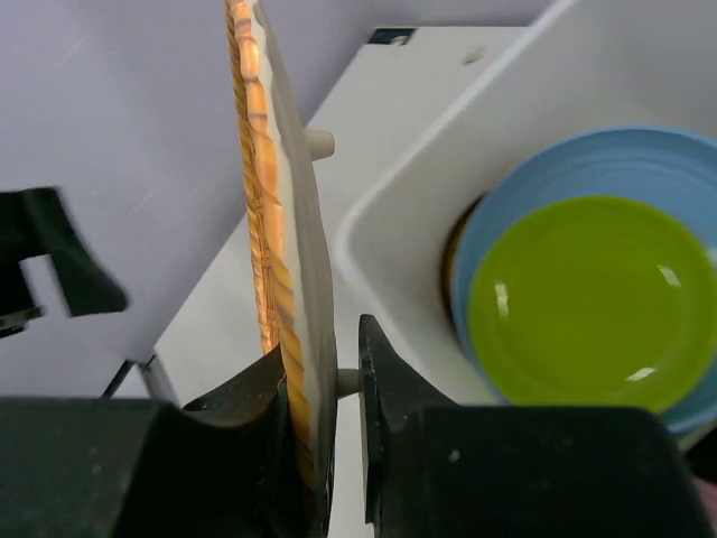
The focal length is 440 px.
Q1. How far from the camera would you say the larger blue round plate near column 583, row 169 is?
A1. 30.4 cm or so.

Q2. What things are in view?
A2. Black gripper, orange-patterned plate, white bin, blue plate, green plate

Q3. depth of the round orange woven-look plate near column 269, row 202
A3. It's 8.5 cm away.

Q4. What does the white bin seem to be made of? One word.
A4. Plastic

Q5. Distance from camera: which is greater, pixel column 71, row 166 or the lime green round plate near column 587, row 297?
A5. Pixel column 71, row 166 is the more distant one.

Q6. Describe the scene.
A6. A black gripper holds a thin plate-like item on edge, with an orange woven-look pattern on one side and a pale back. To the right, a white bin holds a lime green round plate on top of a blue one. The surface around the bin is pale.

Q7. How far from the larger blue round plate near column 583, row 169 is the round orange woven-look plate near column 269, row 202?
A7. They're about 28.6 cm apart.

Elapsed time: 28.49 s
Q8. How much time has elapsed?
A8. The elapsed time is 28.49 s.

